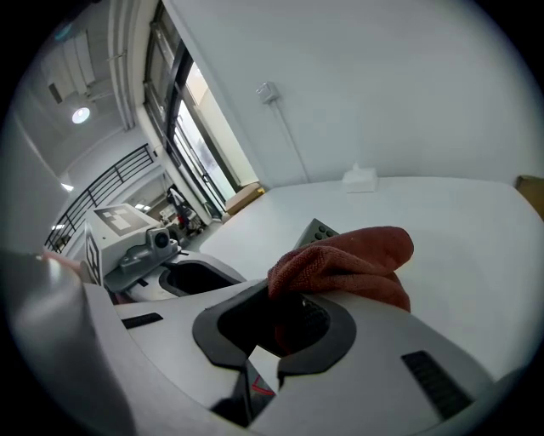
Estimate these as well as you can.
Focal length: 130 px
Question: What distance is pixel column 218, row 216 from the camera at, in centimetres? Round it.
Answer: roughly 324 centimetres

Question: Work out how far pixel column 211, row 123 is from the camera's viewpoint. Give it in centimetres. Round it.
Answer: roughly 131 centimetres

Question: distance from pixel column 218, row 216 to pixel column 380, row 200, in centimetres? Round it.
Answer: roughly 348 centimetres

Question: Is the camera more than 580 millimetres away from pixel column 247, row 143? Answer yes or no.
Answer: yes

